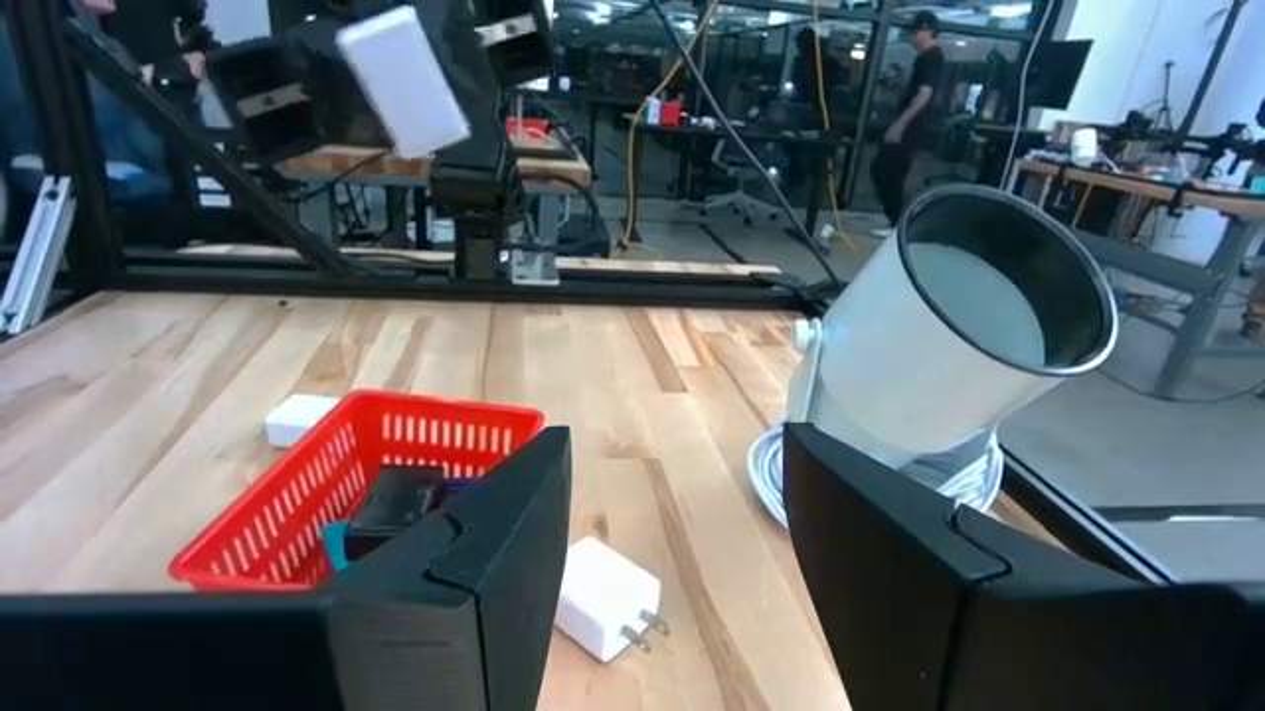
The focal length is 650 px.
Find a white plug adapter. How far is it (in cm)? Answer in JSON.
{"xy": [607, 601], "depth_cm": 28.1}
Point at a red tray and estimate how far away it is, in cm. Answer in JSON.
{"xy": [257, 552], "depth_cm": 28.0}
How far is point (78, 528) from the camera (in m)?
0.327
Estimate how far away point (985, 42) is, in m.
4.039
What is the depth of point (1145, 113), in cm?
332.6
